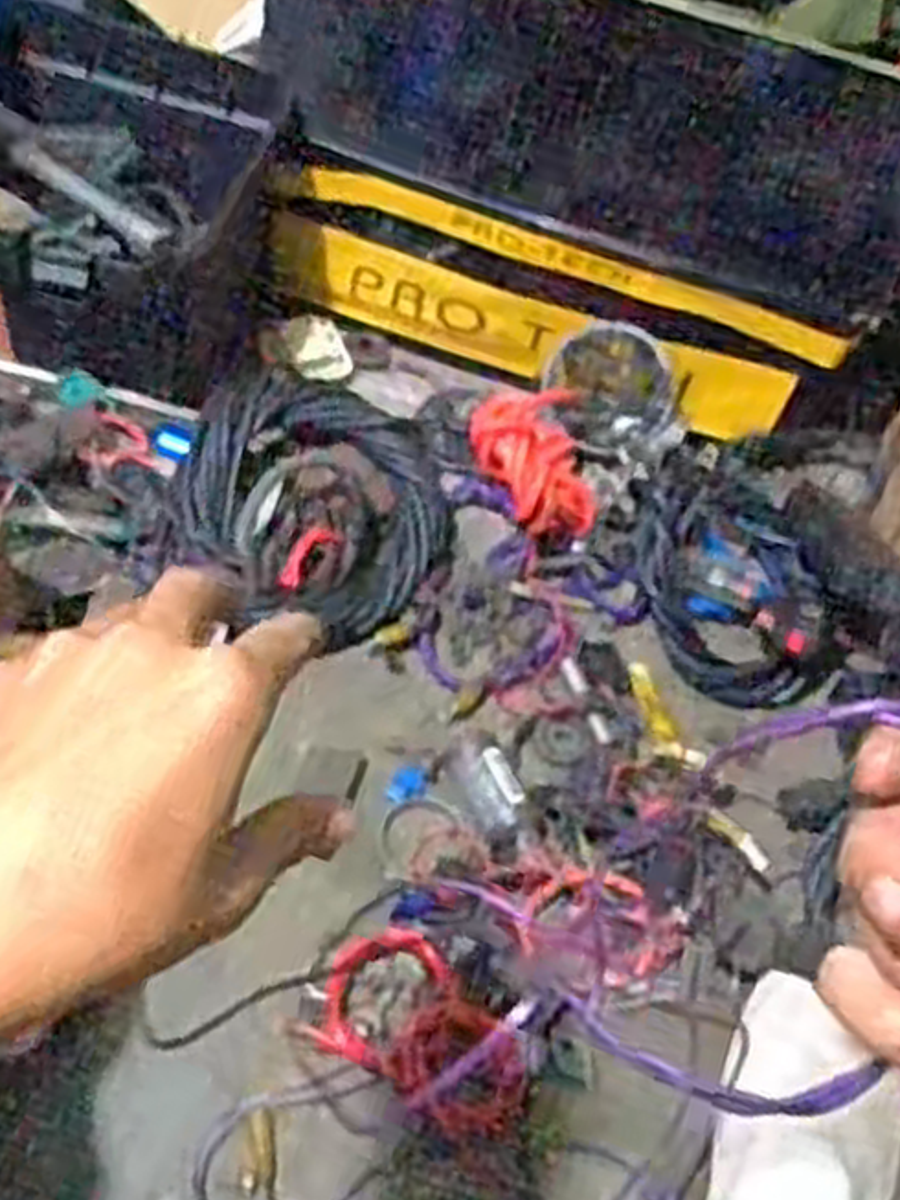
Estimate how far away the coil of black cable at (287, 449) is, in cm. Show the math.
Endpoints: (193, 431), (445, 557)
Physical span ≈ 18.6 cm
Span in pixels = √((445 − 193)² + (557 − 431)²) = 282 px
Focal length ≈ 1400 px
Depth = focal length × physical span / span in pixels = 1400 × 18.6 / 282 = 92.3 cm
